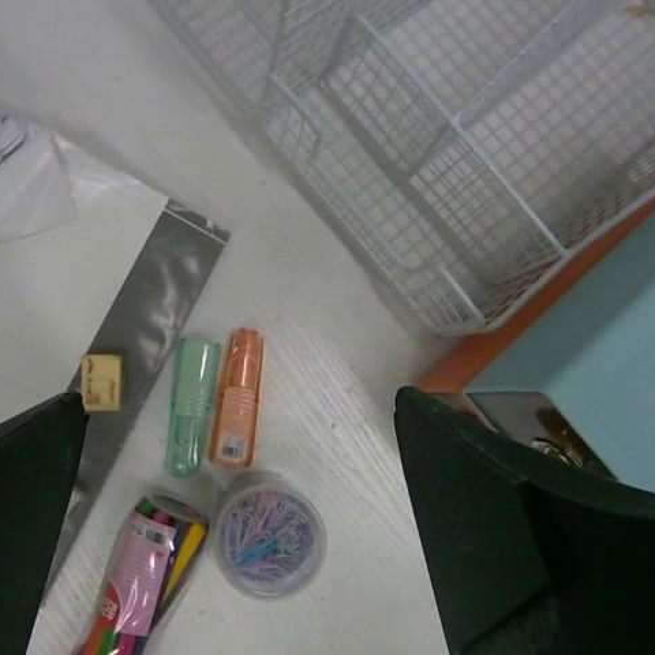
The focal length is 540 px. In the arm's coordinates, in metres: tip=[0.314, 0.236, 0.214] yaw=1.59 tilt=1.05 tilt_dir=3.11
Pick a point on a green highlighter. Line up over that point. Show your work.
Green highlighter: at (198, 355)
Spot straight below the gripper: (223, 414)
Error right in the image ≈ -0.015 m
Error up in the image ≈ 0.036 m
Image right, in the arm's axes = (cos(yaw), sin(yaw)) = (cos(1.59), sin(1.59)) = (-0.019, 1.000)
Image up, in the arm's axes = (-sin(yaw), cos(yaw)) = (-1.000, -0.019)
Move = error right × image right + error up × image up = -0.015 × (-0.019, 1.000) + 0.036 × (-1.000, -0.019) = (-0.036, -0.016) m
Goal = tip + move = (0.314, 0.236) + (-0.036, -0.016) = (0.278, 0.220) m
Length of the move = √((-0.036)² + (-0.016)²) = 0.039 m
Lined up before the move (within 0.02 m)? 0.039 ≥ 0.02, so no
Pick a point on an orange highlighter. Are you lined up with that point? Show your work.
Orange highlighter: at (232, 444)
Spot straight below the gripper: (223, 414)
Error right in the image ≈ 0.006 m
Error up in the image ≈ -0.018 m
Image right, in the arm's axes = (cos(yaw), sin(yaw)) = (cos(1.59), sin(1.59)) = (-0.019, 1.000)
Image up, in the arm's axes = (-sin(yaw), cos(yaw)) = (-1.000, -0.019)
Move = error right × image right + error up × image up = 0.006 × (-0.019, 1.000) + (-0.018) × (-1.000, -0.019) = (0.018, 0.006) m
Goal = tip + move = (0.314, 0.236) + (0.018, 0.006) = (0.332, 0.242) m
Length of the move = √(0.018² + 0.006²) = 0.019 m
Lined up (within 0.02 m)? 0.019 < 0.02, so yes
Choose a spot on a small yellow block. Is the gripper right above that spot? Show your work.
Small yellow block: at (101, 369)
Spot straight below the gripper: (223, 414)
Error right in the image ≈ -0.072 m
Error up in the image ≈ 0.026 m
Image right, in the arm's axes = (cos(yaw), sin(yaw)) = (cos(1.59), sin(1.59)) = (-0.019, 1.000)
Image up, in the arm's axes = (-sin(yaw), cos(yaw)) = (-1.000, -0.019)
Move = error right × image right + error up × image up = -0.072 × (-0.019, 1.000) + 0.026 × (-1.000, -0.019) = (-0.025, -0.072) m
Goal = tip + move = (0.314, 0.236) + (-0.025, -0.072) = (0.289, 0.164) m
Length of the move = √((-0.025)² + (-0.072)²) = 0.076 m
Lined up (within 0.02 m)? 0.076 ≥ 0.02, so no
